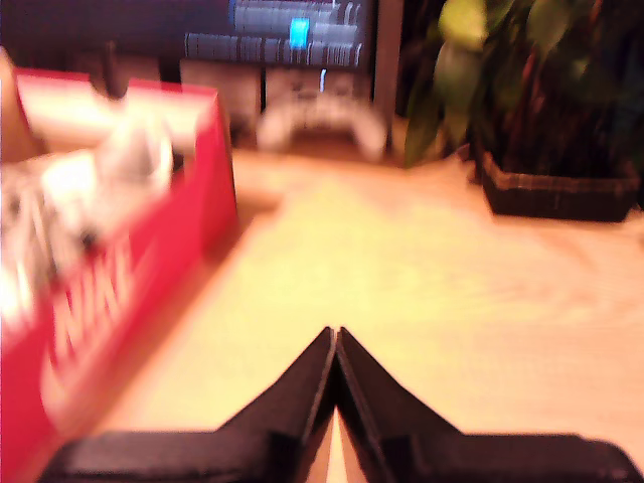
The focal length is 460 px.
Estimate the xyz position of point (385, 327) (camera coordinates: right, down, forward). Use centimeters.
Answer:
(3.9, 5.9, 31.2)

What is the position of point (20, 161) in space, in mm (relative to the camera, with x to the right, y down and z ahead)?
(-273, -71, 409)

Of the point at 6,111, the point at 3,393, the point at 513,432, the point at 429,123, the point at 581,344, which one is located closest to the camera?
the point at 3,393

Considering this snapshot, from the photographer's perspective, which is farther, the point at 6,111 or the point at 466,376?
the point at 6,111

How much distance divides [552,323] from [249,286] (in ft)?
0.715

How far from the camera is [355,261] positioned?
0.376m

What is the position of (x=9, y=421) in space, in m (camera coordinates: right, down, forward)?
(-0.149, 0.084, 0.214)

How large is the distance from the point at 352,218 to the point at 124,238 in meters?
0.216

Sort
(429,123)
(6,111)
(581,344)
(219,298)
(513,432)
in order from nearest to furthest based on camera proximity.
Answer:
(513,432) → (581,344) → (219,298) → (6,111) → (429,123)

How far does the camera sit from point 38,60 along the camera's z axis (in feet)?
1.689

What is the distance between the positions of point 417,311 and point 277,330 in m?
0.099

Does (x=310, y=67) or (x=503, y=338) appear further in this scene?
(x=310, y=67)

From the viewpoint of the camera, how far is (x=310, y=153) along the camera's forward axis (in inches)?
21.84

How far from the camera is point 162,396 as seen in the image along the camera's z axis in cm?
26.9

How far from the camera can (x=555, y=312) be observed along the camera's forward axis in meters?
0.324

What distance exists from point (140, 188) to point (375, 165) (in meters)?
0.300

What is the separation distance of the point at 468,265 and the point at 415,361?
115 millimetres

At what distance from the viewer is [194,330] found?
1.026 feet

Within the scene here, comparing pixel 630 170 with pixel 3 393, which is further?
pixel 630 170

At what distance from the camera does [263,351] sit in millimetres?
297

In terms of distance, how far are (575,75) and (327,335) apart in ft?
1.137

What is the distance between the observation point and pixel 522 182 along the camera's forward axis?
39.6 cm

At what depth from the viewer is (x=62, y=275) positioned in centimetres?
24.1
